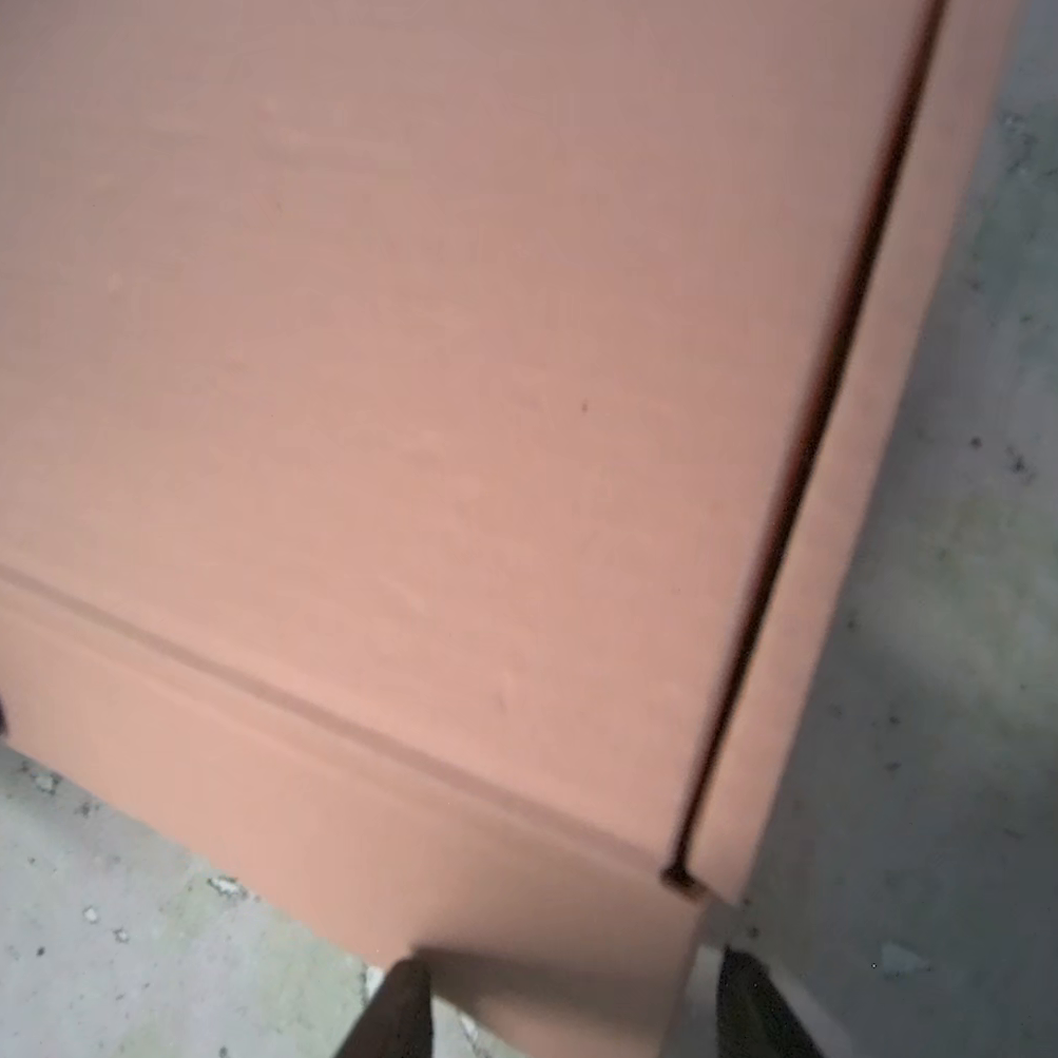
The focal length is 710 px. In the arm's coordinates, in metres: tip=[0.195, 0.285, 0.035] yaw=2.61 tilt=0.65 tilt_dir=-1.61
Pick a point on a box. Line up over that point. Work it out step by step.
Box: at (409, 260)
Spot straight below the gripper: (556, 996)
Error right in the image ~ -0.010 m
Error up in the image ~ 0.086 m
Image right, in the arm's axes = (cos(yaw), sin(yaw)) = (cos(2.61), sin(2.61)) = (-0.862, 0.507)
Image up, in the arm's axes = (-sin(yaw), cos(yaw)) = (-0.507, -0.862)
Move = error right * image right + error up * image up = -0.010 * (-0.862, 0.507) + 0.086 * (-0.507, -0.862) = (-0.035, -0.079) m
Target = tip + move = (0.195, 0.285) + (-0.035, -0.079) = (0.160, 0.206) m
Distance to move = sqrt((-0.035)**2 + (-0.079)**2) = 0.086 m
Lined up to begin with (within 0.02 m)? 0.086 >= 0.02, so no
